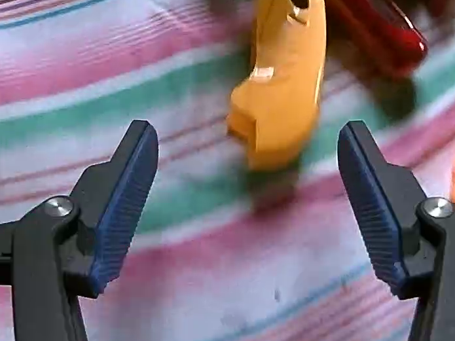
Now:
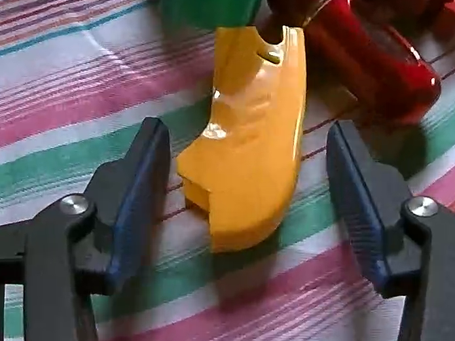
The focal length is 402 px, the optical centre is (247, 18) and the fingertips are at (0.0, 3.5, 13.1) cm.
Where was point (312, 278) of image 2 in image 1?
[329, 191]
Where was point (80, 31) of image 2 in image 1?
out of view
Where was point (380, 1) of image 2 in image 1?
out of view
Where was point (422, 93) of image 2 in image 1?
[415, 55]
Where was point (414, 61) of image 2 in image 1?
[409, 30]
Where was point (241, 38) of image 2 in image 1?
[276, 3]
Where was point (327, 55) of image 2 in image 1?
[341, 18]
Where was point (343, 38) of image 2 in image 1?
[353, 9]
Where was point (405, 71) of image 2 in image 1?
[402, 37]
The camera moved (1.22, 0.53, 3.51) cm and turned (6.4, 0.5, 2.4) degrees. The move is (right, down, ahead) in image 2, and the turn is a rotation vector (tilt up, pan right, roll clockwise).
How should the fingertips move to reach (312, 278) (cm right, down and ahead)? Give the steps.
In image 1: (329, 191)
Lens distortion: too large to triangulate
Depth ≈ 9.6 cm
Right of the camera ≈ 1.8 cm
Down from the camera ≈ 7.3 cm
From the fingertips = (right, down, depth) - fingertips = (1.8, 7.3, 9.6) - (0.0, 3.5, 13.1) = (1.8, 3.8, -3.5) cm
If I closed now, would that point be between the fingertips? no
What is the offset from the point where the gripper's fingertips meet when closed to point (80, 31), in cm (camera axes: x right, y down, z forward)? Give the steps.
In image 1: out of view, so can't triangulate
Depth ≈ 14.6 cm
Right of the camera ≈ -6.5 cm
Down from the camera ≈ 0.5 cm
From the fingertips = (right, down, depth) - fingertips = (-6.5, 0.5, 14.6) - (0.0, 3.5, 13.1) = (-6.5, -3.0, 1.5) cm
If I closed now, would that point be between the fingertips? no
